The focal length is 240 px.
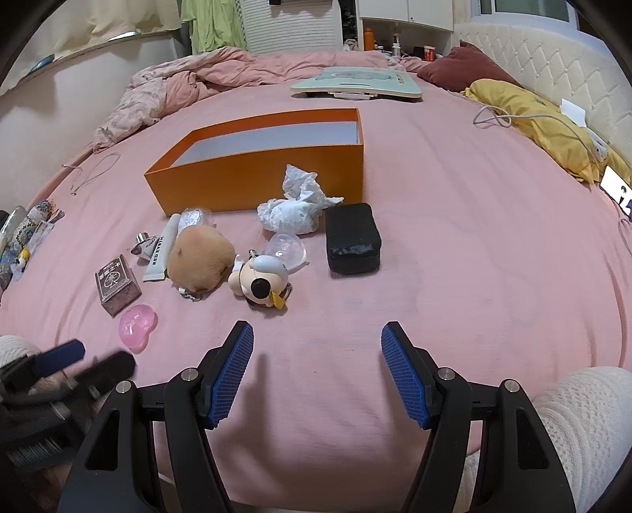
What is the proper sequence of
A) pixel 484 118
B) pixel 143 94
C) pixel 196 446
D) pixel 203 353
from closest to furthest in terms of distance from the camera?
1. pixel 196 446
2. pixel 203 353
3. pixel 484 118
4. pixel 143 94

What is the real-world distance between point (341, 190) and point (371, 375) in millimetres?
156

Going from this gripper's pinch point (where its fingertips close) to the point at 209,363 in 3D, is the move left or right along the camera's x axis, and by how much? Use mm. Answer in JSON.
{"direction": "left", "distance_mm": 42}

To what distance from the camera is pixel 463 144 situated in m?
0.329

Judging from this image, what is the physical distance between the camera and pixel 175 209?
0.247 metres

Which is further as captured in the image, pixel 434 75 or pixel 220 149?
pixel 434 75

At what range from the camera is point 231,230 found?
22.5 cm

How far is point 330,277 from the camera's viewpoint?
0.179 m

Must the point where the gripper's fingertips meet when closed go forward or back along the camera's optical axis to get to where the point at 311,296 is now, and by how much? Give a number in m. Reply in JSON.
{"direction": "forward", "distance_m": 0.041}

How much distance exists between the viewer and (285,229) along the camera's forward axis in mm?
202

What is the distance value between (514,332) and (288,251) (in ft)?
0.620

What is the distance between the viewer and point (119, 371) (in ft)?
0.419

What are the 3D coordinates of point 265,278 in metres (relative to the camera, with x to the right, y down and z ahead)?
(-0.032, 0.009, 0.150)

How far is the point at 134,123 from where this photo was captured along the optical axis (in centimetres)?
63.8

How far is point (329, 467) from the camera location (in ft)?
0.313

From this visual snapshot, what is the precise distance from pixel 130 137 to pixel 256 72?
2.140 ft

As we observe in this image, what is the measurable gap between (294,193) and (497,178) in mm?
288

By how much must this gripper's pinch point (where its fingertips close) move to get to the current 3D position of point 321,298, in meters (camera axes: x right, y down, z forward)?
(0.003, -0.012, 0.039)

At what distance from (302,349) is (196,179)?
19.5 cm

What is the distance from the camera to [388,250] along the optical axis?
0.191 meters

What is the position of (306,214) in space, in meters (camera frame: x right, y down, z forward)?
(-0.008, -0.040, 0.198)

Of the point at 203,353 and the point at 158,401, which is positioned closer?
the point at 158,401

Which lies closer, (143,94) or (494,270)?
(494,270)

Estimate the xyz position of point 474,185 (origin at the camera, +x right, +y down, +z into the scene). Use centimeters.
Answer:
(19.8, -9.8, 24.5)

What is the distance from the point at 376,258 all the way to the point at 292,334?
0.077 metres

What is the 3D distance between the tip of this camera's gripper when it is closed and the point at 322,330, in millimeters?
23

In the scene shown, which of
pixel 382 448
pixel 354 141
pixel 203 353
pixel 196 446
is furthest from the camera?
pixel 354 141
